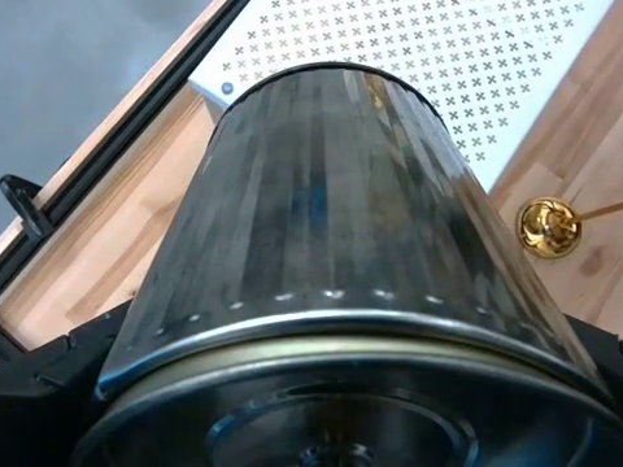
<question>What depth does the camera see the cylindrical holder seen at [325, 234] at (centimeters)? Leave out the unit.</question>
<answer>6.7</answer>
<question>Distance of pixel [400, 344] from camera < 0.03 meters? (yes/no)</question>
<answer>no</answer>
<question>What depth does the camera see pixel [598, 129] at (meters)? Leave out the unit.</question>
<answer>0.482</answer>
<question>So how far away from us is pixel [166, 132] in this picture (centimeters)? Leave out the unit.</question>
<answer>46.3</answer>
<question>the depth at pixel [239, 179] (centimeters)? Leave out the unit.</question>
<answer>8.8</answer>
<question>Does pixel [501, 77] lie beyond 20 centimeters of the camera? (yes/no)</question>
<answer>yes</answer>
